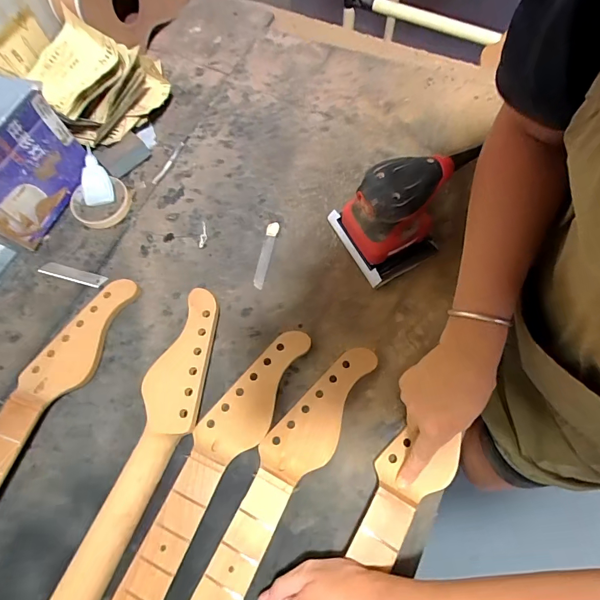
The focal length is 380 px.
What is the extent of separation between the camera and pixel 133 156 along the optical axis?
580mm

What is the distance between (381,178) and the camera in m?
0.426

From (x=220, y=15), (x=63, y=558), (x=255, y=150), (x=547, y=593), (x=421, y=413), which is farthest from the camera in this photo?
(x=220, y=15)

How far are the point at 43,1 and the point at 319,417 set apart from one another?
689 mm

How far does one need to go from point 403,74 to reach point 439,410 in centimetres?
56.9

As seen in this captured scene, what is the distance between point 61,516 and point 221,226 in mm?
401

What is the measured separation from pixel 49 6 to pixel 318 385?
655 millimetres

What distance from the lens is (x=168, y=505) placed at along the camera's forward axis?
411mm

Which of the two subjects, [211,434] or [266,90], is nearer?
[211,434]

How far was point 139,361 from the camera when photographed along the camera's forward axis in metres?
0.492

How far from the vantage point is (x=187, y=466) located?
0.424 metres

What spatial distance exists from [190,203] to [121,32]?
32.9 centimetres

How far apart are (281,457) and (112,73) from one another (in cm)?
57.4

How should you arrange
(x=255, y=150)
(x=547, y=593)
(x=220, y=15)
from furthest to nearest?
(x=220, y=15) → (x=255, y=150) → (x=547, y=593)

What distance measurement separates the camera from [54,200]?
546 mm

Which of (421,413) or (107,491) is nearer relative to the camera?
(421,413)

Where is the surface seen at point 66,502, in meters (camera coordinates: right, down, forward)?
(-0.264, 0.228, 0.436)

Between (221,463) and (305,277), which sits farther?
(305,277)

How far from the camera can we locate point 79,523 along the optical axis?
0.427m

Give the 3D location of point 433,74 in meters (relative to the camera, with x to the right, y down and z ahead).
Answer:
(0.232, -0.391, 0.650)

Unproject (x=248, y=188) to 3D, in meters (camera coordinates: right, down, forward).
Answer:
(-0.078, -0.168, 0.575)

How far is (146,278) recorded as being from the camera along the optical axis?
53.2cm

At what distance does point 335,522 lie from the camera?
16.60 inches
